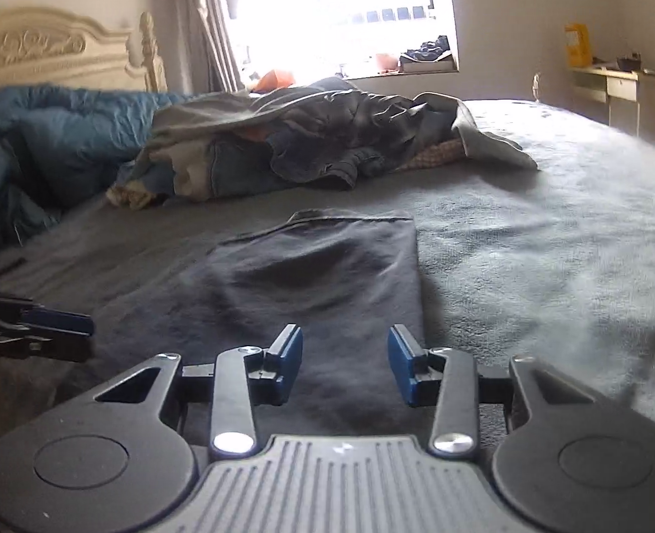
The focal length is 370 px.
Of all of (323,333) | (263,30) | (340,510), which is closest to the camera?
(340,510)

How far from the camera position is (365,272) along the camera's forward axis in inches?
11.14

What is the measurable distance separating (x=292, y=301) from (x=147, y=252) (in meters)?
0.314

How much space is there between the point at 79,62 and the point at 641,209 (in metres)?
1.991

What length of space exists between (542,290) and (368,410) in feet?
0.603

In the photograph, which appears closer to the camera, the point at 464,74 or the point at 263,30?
the point at 464,74

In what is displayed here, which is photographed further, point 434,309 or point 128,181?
point 128,181

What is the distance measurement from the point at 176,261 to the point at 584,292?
43.9 cm

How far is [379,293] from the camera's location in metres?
0.259

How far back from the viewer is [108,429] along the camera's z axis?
0.062 meters

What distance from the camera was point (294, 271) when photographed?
29.8 centimetres

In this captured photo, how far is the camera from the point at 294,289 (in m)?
0.283

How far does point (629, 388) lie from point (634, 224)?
10.51 inches

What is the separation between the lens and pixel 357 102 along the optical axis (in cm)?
66.3

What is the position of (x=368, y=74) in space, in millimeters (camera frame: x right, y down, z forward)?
(285, -1378, 2455)

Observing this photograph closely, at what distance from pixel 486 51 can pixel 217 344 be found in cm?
238.5

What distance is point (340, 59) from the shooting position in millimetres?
2635

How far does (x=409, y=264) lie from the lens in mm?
275

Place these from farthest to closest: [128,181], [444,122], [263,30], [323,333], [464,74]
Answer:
[263,30] > [464,74] > [128,181] > [444,122] > [323,333]

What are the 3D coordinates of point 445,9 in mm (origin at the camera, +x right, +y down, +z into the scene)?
(762, -1673, 1953)

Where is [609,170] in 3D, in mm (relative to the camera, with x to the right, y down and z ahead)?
(490, -163, 504)

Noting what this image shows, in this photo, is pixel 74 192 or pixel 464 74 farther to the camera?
pixel 464 74

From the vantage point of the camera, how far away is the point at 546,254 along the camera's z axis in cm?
31.4
